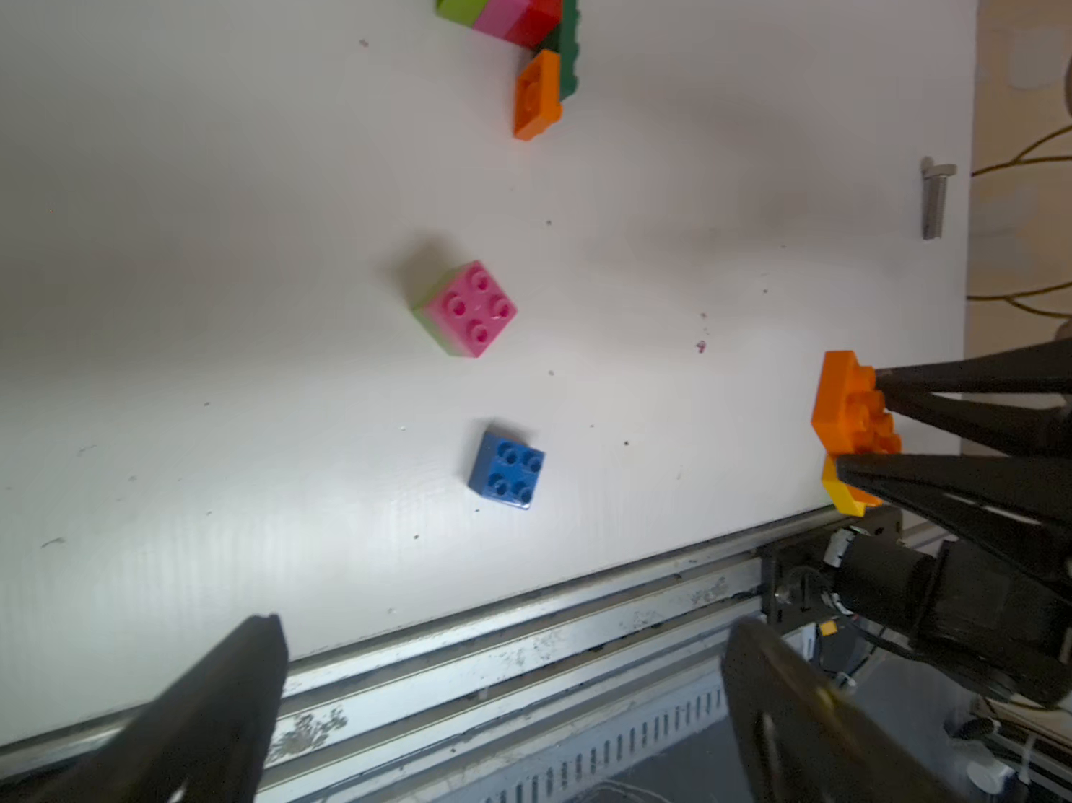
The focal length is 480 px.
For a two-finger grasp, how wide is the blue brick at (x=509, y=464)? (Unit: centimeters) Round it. about 3 cm
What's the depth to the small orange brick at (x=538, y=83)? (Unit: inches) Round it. about 10 in
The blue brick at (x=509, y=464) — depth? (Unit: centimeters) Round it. about 26 cm
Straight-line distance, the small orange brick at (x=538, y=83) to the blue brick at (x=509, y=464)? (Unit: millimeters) about 187 mm
